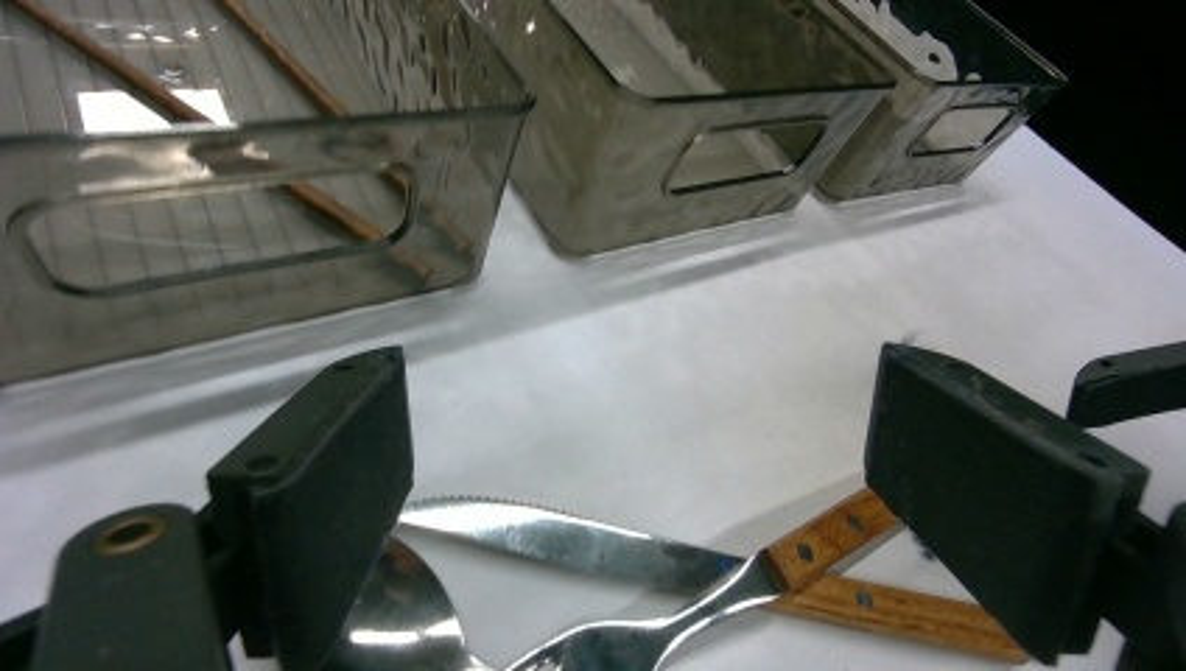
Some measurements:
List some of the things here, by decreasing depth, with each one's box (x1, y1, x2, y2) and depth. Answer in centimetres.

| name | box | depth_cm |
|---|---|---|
| clear gray plastic bin | [817, 0, 1066, 201] | 29.0 |
| brown wooden chopstick | [218, 0, 473, 254] | 24.5 |
| brown wooden chopstick | [11, 0, 431, 280] | 22.1 |
| clear gray plastic bin | [464, 0, 892, 254] | 19.5 |
| knife with wooden handle | [400, 498, 1029, 663] | 17.4 |
| metal spoon | [324, 537, 492, 671] | 14.9 |
| clear gray plastic bin | [0, 0, 531, 383] | 12.8 |

